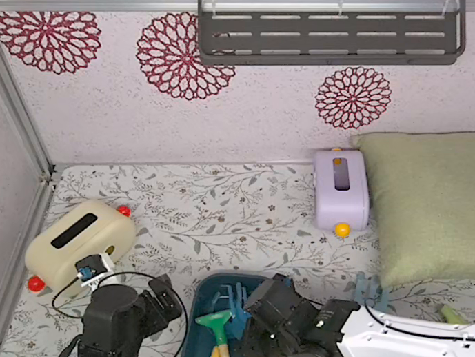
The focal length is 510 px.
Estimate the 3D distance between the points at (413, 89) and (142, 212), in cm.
66.4
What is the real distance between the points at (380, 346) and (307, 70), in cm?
69.2
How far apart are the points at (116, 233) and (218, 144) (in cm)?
36.6
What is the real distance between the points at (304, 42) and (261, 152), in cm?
35.7
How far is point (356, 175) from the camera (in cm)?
108.6
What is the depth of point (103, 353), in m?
0.61
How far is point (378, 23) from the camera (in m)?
0.95
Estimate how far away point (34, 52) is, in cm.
104.5
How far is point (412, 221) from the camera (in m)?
0.99
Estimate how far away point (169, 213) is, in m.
1.15
